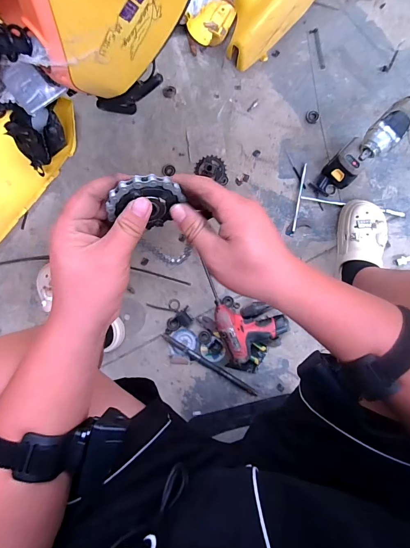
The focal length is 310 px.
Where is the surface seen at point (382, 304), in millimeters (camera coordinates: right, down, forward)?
(151, 25, 260)

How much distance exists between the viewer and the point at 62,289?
26.4cm

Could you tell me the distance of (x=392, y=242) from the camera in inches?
33.28

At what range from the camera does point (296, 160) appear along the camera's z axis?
0.84 meters

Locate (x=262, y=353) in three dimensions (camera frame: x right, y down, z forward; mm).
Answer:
(160, 216, 872)

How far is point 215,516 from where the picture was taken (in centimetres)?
29.1

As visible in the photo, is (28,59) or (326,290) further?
(28,59)

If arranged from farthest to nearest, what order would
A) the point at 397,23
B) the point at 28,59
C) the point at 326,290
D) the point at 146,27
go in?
the point at 397,23
the point at 146,27
the point at 28,59
the point at 326,290

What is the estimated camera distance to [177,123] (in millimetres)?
865

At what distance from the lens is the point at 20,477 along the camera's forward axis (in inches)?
10.93

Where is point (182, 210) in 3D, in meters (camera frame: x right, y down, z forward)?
(-0.020, -0.058, 0.284)

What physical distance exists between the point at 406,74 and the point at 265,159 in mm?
466

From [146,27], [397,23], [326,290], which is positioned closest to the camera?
[326,290]

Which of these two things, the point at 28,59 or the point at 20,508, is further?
the point at 28,59

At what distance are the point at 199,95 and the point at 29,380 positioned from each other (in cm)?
85.1

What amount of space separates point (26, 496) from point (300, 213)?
0.78m

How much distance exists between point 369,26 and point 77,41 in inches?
32.50

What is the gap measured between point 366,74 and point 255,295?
2.952ft

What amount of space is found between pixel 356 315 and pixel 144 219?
0.19 meters

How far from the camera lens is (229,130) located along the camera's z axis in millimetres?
853

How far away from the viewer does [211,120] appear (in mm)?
859

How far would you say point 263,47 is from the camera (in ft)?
2.64

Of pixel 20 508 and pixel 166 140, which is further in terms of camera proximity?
pixel 166 140
